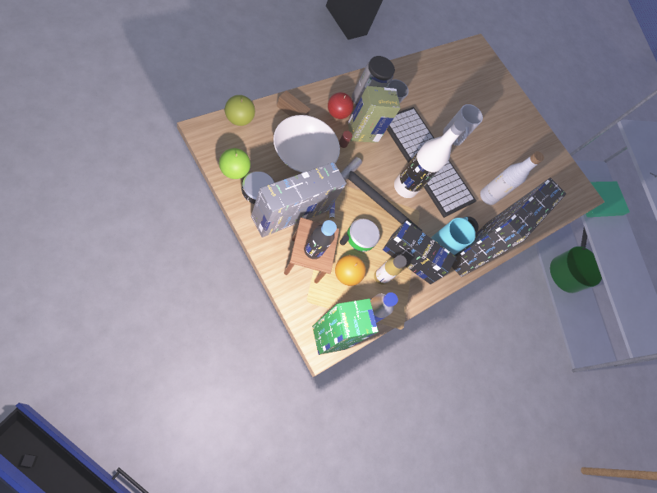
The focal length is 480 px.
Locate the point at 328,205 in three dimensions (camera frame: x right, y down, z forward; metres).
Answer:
(-0.001, -0.108, 1.235)

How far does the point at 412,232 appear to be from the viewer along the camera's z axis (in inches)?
48.13

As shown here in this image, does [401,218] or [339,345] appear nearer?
[339,345]

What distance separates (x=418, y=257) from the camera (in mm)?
1223

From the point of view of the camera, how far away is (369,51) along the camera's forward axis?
2.526 meters

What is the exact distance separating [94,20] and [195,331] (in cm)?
147.5

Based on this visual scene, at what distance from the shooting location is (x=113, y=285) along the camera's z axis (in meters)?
1.732

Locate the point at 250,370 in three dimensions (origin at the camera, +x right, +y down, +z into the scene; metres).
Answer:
(-0.289, 0.459, 1.755)

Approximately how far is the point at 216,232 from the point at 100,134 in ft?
2.036

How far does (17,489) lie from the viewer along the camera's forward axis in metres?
1.067

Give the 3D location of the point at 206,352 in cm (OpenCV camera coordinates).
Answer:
(-44.5, 38.5, 173.7)

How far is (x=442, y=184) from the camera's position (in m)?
1.410

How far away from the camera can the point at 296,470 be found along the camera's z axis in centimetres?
167.6

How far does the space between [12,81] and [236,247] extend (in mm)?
1115

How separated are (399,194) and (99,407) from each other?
1.198 meters

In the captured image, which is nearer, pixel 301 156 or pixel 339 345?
pixel 339 345

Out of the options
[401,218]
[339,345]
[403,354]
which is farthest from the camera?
[403,354]

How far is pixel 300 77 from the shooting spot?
7.647 feet

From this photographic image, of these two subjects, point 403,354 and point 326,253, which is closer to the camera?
point 326,253

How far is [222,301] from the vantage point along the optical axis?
182.2cm

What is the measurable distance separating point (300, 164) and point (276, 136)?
10.0 cm

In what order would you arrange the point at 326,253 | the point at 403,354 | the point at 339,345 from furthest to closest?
1. the point at 403,354
2. the point at 326,253
3. the point at 339,345

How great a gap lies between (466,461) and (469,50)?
1.543 meters
